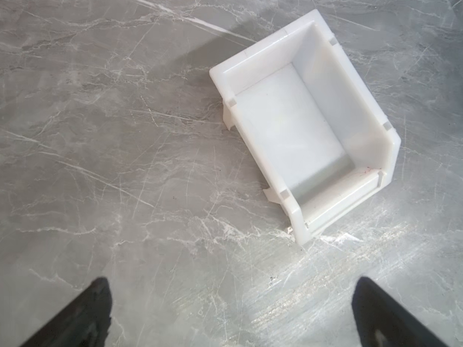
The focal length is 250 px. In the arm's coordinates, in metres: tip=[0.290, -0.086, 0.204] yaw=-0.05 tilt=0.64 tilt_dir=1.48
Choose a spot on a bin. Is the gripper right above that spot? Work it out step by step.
Bin: pixel (262, 46)
Spot straight below the gripper: (227, 229)
Error right in the picture ≈ 0.031 m
Error up in the picture ≈ 0.163 m
Picture right, in the arm's axes = (cos(yaw), sin(yaw)) = (cos(-0.05), sin(-0.05)) = (0.999, -0.050)
Picture up, in the arm's axes = (-sin(yaw), cos(yaw)) = (0.050, 0.999)
Move = error right × picture right + error up × picture up = 0.031 × (0.999, -0.050) + 0.163 × (0.050, 0.999) = (0.039, 0.161) m
Goal = tip + move = (0.290, -0.086) + (0.039, 0.161) = (0.329, 0.075) m
Length of the move = √(0.039² + 0.161²) = 0.166 m
Lined up (within 0.02 m)? 0.166 ≥ 0.02, so no
